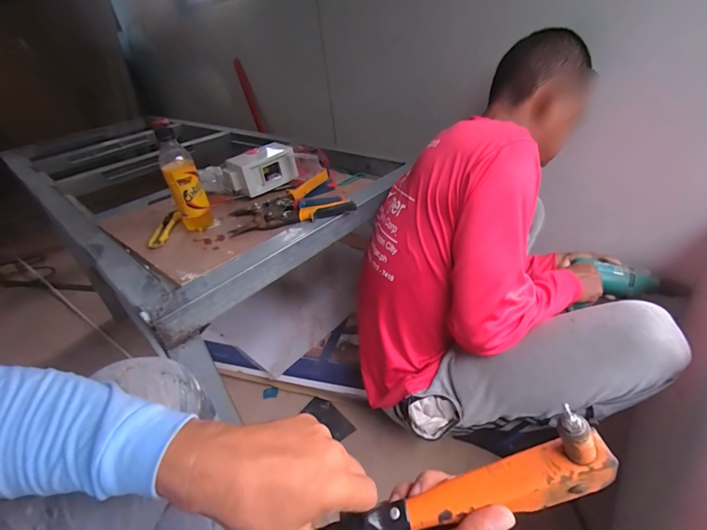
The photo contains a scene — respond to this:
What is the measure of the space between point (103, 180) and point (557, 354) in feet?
4.55

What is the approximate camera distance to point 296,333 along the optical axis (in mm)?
1085

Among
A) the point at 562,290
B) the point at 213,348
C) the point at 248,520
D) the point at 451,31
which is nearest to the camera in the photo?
the point at 248,520

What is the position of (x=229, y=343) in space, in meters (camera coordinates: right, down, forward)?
(-0.389, 0.246, 1.089)

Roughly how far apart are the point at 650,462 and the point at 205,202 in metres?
0.98

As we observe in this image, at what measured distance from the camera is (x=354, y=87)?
4.857ft

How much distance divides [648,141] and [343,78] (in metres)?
1.05

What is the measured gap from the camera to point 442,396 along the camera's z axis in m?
0.60

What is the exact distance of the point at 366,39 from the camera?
4.298 ft

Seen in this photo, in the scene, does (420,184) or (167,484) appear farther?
(420,184)

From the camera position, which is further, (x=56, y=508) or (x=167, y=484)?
(x=56, y=508)

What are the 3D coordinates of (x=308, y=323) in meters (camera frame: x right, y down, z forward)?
(-0.144, 0.187, 1.104)

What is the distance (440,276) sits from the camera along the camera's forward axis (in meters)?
0.55

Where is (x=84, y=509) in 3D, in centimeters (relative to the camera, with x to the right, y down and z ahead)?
(-23.9, 21.8, 30.9)

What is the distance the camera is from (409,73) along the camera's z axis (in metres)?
1.58

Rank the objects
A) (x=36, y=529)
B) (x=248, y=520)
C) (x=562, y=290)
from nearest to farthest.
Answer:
(x=248, y=520) < (x=36, y=529) < (x=562, y=290)

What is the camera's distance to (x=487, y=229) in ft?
1.63

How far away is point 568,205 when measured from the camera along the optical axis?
1013 millimetres

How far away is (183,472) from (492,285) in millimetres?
426

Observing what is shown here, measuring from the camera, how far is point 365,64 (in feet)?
4.62

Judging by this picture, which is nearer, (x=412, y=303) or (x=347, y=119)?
(x=412, y=303)

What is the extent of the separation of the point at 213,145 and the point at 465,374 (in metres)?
1.31

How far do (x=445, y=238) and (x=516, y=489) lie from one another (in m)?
0.35
